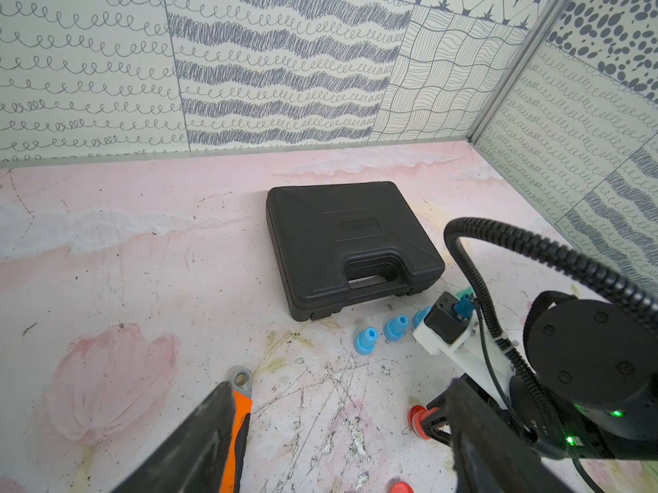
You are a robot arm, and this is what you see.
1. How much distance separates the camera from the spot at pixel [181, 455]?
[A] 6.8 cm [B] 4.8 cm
A
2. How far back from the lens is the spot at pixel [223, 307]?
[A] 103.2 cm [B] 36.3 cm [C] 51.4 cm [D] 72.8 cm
B
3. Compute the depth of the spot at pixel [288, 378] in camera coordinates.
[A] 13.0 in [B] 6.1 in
A
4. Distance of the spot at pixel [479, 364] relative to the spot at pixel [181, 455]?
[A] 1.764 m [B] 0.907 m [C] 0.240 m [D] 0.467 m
C
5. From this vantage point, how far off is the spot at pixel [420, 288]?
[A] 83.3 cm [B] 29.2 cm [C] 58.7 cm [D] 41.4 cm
D
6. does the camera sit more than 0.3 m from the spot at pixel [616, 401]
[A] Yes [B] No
B
